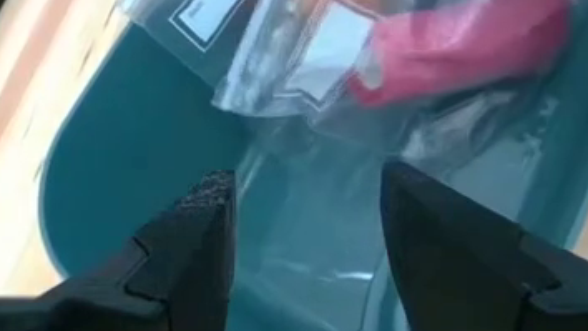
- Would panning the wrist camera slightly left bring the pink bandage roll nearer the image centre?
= no
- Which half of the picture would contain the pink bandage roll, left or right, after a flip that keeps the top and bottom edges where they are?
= left
